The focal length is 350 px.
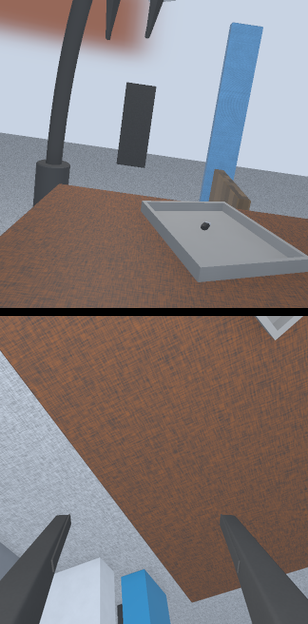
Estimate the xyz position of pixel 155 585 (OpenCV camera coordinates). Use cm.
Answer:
(0.9, 66.9, 201.8)

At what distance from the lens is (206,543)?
2.271 feet

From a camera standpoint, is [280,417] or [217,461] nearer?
[280,417]

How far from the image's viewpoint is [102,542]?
68.94 inches

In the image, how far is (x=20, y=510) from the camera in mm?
1539

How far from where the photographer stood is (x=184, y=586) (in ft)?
2.58

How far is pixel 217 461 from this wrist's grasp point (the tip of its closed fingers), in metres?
0.42

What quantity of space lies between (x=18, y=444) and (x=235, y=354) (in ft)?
3.52

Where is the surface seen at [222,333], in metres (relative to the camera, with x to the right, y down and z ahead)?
(0.083, -0.164, 0.423)

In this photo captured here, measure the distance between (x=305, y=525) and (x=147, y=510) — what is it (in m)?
0.32

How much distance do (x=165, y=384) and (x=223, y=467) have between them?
180mm

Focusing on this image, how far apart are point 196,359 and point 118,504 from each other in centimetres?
27.5

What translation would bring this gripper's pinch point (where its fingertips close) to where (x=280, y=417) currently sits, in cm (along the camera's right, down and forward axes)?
(18.8, -9.8, 36.7)

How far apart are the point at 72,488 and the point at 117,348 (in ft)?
3.74

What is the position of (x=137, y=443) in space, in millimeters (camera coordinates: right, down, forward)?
(-24, -39, 514)

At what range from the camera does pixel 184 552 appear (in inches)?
27.70

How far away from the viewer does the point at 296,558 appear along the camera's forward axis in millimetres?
763

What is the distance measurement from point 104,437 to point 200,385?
0.15 metres

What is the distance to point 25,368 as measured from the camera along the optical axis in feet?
1.38

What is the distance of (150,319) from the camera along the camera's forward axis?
40.2cm

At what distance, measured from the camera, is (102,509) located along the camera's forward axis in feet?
5.24
